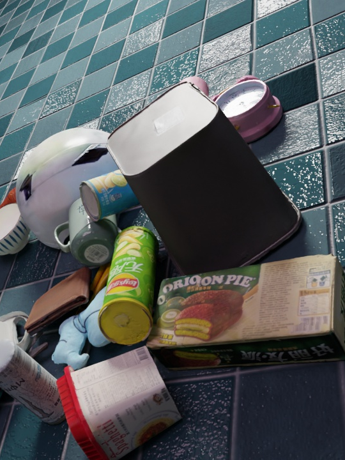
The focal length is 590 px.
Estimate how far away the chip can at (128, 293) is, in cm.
84.6
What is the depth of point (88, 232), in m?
0.970
